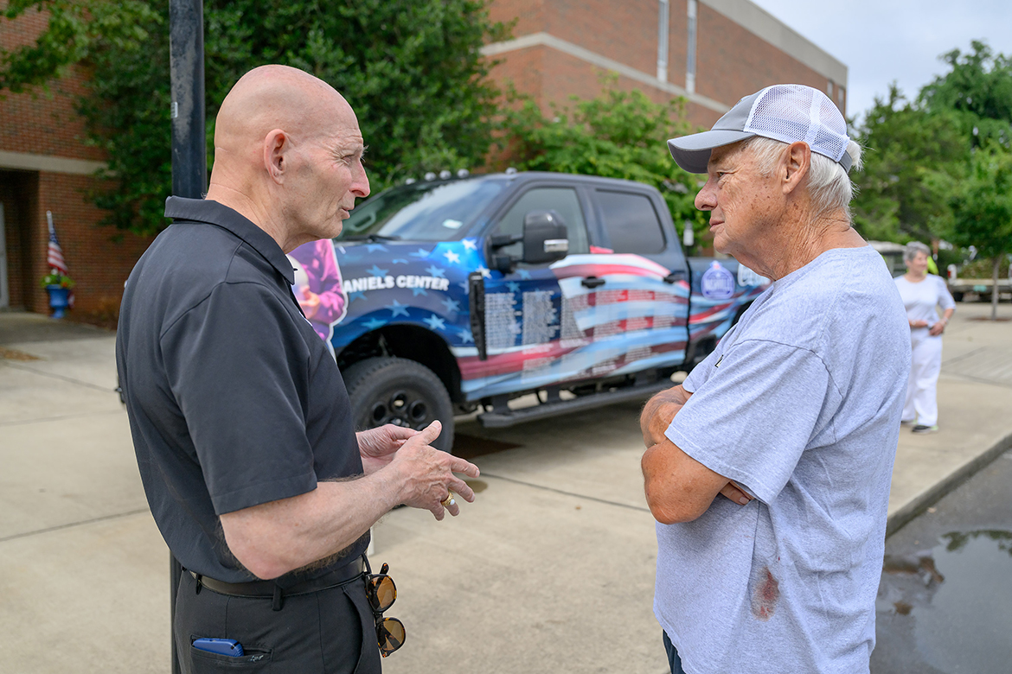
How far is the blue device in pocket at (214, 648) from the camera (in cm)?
142.7
